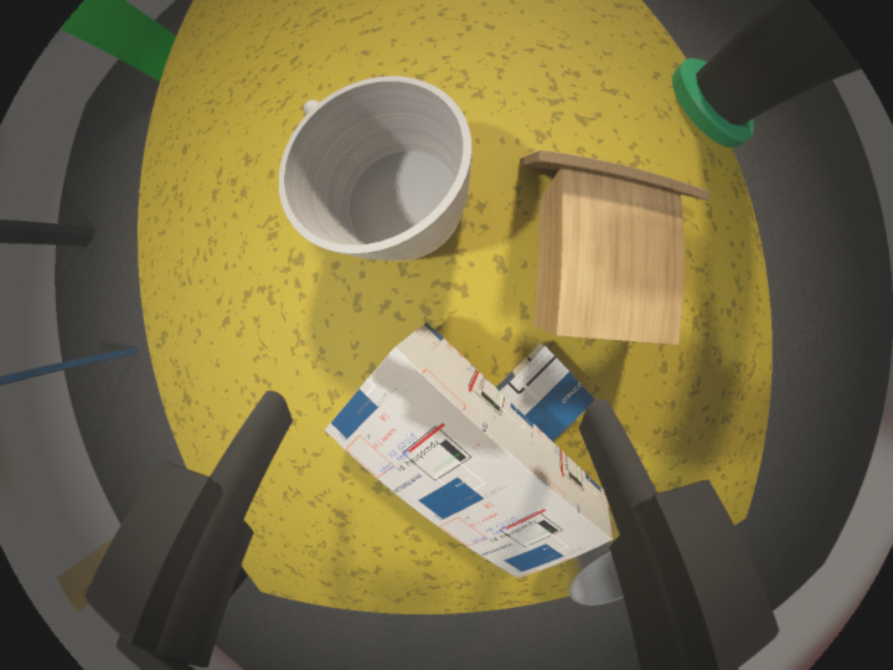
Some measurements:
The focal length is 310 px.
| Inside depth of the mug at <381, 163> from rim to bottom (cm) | 7.0 centimetres |
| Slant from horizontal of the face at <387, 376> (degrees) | 15 degrees |
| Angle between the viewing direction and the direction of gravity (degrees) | 8 degrees |
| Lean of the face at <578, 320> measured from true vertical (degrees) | 90 degrees |
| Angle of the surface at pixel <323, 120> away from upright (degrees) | 2 degrees |
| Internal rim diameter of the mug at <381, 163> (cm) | 8.4 centimetres |
